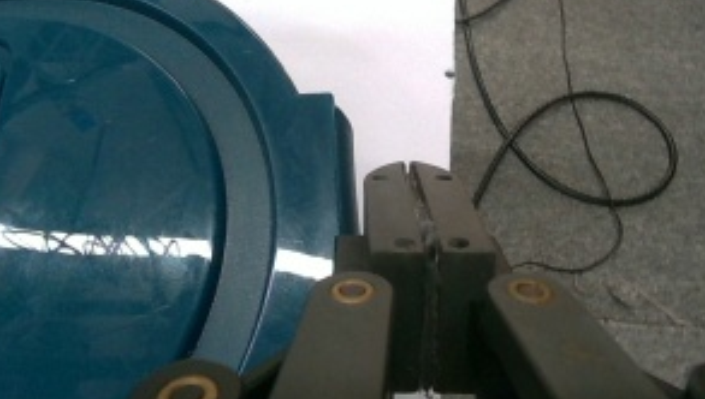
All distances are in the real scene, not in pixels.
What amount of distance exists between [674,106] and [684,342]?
0.455 meters

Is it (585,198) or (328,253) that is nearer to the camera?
(328,253)

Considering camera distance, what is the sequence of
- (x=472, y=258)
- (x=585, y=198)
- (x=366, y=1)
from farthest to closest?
(x=585, y=198) → (x=366, y=1) → (x=472, y=258)

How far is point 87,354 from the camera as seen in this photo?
0.102m

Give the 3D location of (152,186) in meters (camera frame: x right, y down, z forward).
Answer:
(-0.042, -0.003, 0.111)

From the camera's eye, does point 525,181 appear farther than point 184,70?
Yes

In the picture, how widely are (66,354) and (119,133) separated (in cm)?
4.7

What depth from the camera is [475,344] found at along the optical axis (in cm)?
7.6

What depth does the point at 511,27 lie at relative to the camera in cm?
108.3

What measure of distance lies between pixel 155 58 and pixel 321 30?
0.094 m

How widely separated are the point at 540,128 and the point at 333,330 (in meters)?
1.008

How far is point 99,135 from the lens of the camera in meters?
0.116

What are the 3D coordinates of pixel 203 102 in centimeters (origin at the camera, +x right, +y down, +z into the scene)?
(-3.4, -2.2, 11.8)

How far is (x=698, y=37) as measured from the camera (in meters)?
1.064

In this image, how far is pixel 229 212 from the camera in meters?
0.110

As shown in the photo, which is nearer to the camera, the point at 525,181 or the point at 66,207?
the point at 66,207

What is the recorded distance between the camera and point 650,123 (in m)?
0.989

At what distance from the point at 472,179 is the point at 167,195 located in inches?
34.92

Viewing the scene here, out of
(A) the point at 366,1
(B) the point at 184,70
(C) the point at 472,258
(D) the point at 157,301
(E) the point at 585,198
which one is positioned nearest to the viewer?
(C) the point at 472,258

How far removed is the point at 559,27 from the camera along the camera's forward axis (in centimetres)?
108.2

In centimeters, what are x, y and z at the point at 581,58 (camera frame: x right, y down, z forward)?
(46.9, -28.9, 104.9)

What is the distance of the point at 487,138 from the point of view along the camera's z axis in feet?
3.241

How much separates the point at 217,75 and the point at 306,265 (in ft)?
0.188
